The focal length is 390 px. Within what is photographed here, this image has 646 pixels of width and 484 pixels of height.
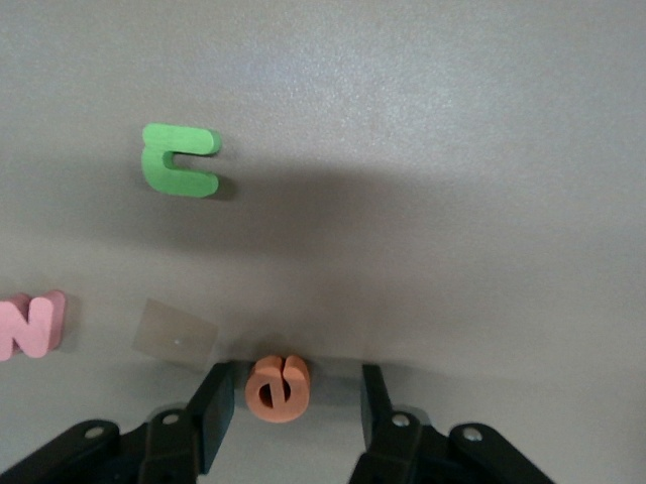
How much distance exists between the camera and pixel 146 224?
144 millimetres

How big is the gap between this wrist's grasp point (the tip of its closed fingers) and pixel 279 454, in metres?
0.031

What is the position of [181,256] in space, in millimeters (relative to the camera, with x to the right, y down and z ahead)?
(-54, 5, 146)

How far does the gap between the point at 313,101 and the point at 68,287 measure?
0.383ft

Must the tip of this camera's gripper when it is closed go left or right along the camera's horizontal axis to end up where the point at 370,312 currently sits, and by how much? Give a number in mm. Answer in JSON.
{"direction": "right", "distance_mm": 28}

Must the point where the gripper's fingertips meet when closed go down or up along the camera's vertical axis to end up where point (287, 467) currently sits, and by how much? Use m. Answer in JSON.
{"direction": "down", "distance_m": 0.036}

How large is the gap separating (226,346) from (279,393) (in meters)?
0.028

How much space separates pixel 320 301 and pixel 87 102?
0.359 feet

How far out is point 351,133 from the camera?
13.7cm

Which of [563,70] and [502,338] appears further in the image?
[502,338]

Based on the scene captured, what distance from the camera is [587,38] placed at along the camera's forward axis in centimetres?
12.9

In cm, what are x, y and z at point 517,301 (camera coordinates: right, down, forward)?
(7.4, 2.2, 14.9)

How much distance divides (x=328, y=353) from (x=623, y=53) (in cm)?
14.8

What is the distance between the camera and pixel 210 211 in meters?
0.143

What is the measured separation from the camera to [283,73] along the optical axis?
13.2cm

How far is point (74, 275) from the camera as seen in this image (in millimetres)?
148

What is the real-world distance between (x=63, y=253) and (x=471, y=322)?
6.23 inches

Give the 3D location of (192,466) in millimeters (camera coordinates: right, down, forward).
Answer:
(-31, 52, 90)

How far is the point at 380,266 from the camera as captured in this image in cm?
14.7

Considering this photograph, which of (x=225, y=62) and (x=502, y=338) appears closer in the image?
(x=225, y=62)

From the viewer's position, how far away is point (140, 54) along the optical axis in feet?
0.432

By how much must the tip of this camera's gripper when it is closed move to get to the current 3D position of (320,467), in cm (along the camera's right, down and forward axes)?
(0.9, 3.6, 0.1)

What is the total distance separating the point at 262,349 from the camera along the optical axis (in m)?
0.154
